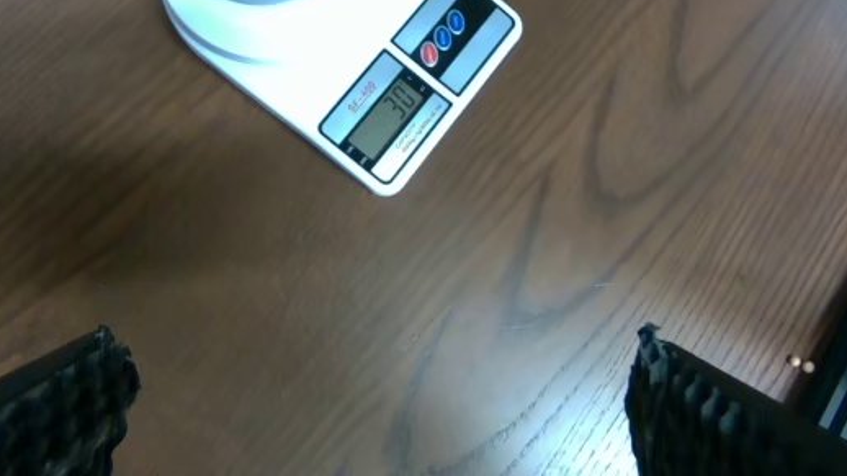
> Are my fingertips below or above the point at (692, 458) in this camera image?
above
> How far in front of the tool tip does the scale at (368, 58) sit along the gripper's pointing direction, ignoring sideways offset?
26.0 cm
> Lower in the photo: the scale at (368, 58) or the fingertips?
the fingertips
